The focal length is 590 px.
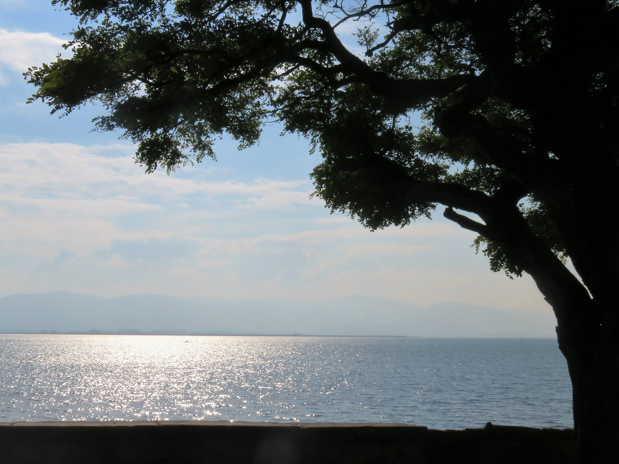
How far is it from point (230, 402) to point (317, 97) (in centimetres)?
3674

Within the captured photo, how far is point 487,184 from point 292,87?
4208 millimetres

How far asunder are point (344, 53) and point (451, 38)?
205 centimetres

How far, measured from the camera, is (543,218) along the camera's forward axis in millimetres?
11564

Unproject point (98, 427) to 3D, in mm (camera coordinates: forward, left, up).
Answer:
(6230, 2219, -2057)

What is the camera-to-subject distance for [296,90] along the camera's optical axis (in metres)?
11.3

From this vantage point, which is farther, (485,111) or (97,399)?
(97,399)

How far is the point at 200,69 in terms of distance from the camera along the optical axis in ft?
30.0

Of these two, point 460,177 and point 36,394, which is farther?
point 36,394

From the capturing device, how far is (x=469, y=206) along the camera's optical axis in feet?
26.7

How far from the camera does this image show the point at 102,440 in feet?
20.3

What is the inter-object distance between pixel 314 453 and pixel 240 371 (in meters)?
75.4

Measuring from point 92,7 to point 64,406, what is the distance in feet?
128

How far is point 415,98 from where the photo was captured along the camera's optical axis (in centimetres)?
854

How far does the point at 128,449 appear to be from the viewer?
622 cm

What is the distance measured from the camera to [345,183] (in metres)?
10.4

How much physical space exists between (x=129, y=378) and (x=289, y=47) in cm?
6660

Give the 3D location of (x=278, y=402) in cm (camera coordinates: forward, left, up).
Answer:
(4334, 224, -1245)

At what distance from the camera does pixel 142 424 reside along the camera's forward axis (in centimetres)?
633

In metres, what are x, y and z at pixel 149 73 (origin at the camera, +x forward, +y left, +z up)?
(9.10, 2.46, 2.44)

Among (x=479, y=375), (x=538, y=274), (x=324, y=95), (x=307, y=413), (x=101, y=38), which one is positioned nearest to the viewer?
(x=538, y=274)

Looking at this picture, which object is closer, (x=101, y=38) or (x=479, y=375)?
(x=101, y=38)

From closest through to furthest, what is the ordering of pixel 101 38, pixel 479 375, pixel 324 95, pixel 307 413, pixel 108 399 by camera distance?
pixel 101 38 → pixel 324 95 → pixel 307 413 → pixel 108 399 → pixel 479 375
